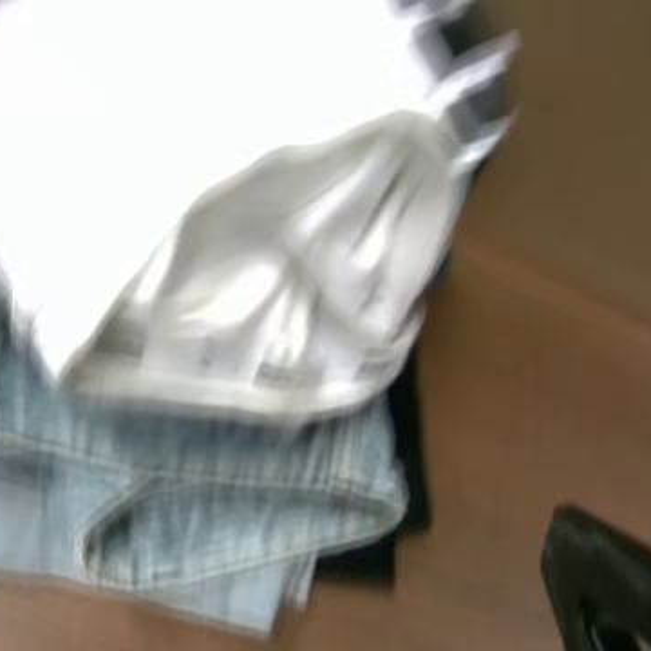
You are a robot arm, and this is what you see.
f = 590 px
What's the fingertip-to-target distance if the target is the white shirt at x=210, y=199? The white shirt at x=210, y=199 is 136mm away.
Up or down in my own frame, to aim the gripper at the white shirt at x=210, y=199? Go up.
